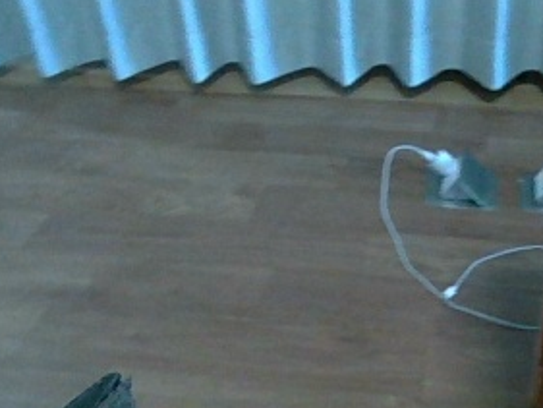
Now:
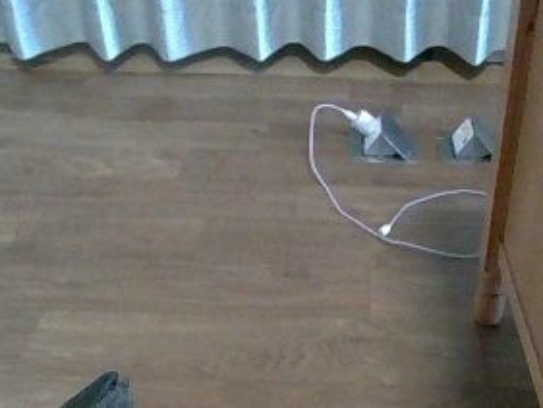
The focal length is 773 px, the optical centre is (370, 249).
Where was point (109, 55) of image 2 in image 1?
[198, 77]
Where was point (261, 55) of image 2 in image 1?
[347, 80]
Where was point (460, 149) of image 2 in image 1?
[542, 196]
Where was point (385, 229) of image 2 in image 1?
[450, 290]
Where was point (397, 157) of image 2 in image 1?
[473, 203]
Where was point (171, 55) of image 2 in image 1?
[258, 77]
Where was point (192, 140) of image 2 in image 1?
[270, 174]
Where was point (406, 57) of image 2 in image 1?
[496, 84]
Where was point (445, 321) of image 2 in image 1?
[499, 406]
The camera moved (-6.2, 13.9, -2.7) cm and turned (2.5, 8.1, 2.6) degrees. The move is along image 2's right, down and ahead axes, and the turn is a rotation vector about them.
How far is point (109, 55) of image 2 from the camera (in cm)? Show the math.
Same point in image 1: (198, 77)
Lens distortion: small
With the camera's turn undone = (198, 77) rotated by (-2.5, -8.1, -2.6) degrees = (74, 116)
Parallax in y = 116 - 55 = 61 px
Pixels from centre = 116 - 249 = -133 px
Depth = (focal length · move down - pixels from centre · move ahead) / parallax = (773 · 13.9 - (-133) · (-2.7)) / 61 = (10744.7 - 359.1) / 61 = 10385.6 / 61 = 170.3 cm
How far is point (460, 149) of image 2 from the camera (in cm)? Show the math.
Same point in image 1: (542, 196)
Lens distortion: small
With the camera's turn undone = (542, 196) rotated by (-2.5, -8.1, -2.6) degrees = (428, 225)
Parallax in y = 225 - 149 = 76 px
Pixels from centre = 225 - 249 = -24 px
Depth = (focal length · move down - pixels from centre · move ahead) / parallax = (773 · 13.9 - (-24) · (-2.7)) / 76 = (10744.7 - 64.8) / 76 = 10679.9 / 76 = 140.5 cm
